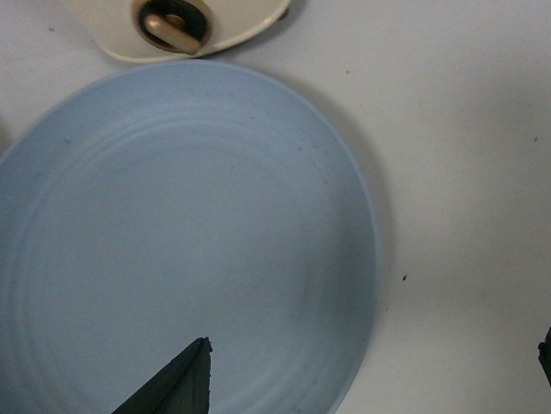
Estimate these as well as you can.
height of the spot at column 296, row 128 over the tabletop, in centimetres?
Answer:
1.8
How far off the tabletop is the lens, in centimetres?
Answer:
20.7
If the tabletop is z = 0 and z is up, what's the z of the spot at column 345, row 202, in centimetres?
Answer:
1.5
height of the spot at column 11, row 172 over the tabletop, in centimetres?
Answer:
2.2
